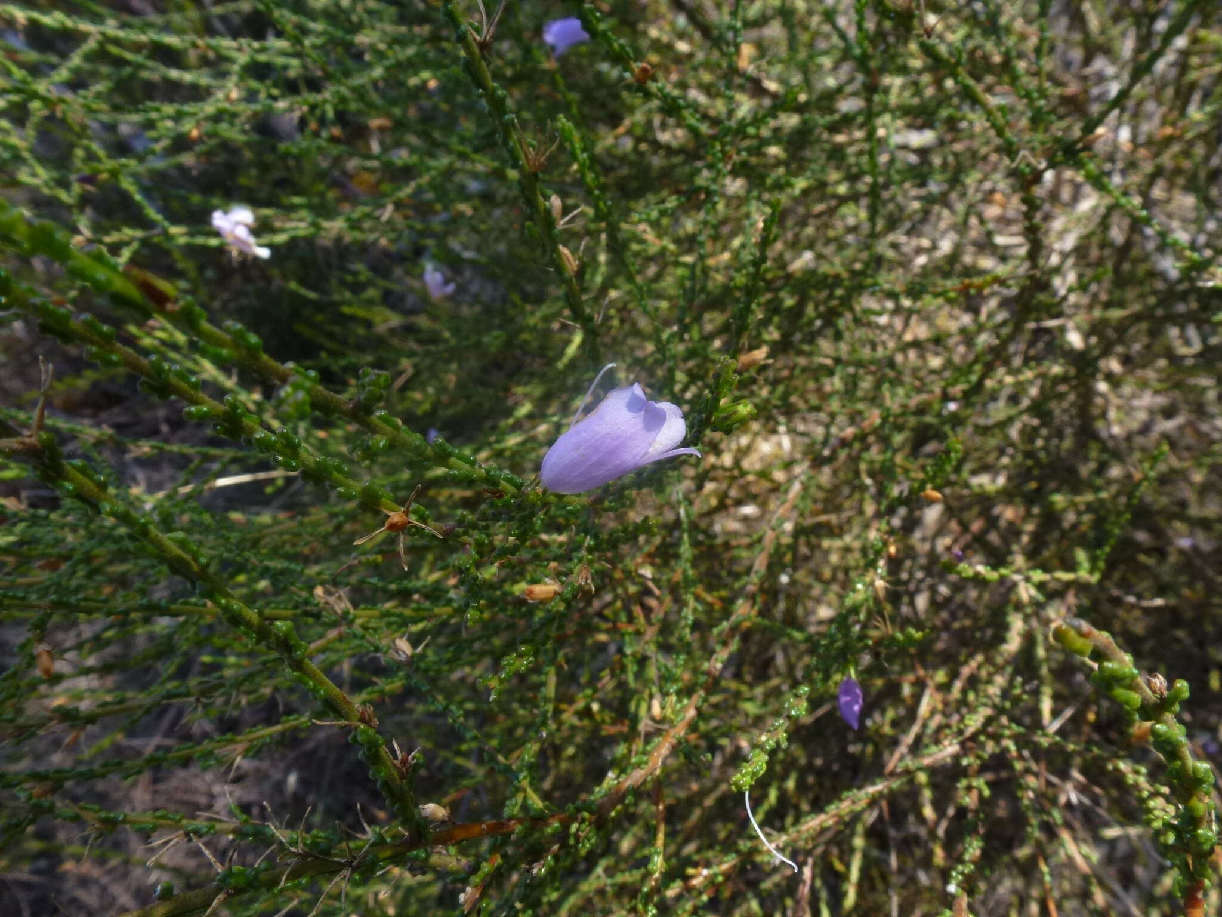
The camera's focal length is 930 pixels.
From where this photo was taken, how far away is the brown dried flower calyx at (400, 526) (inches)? 4.9 inches
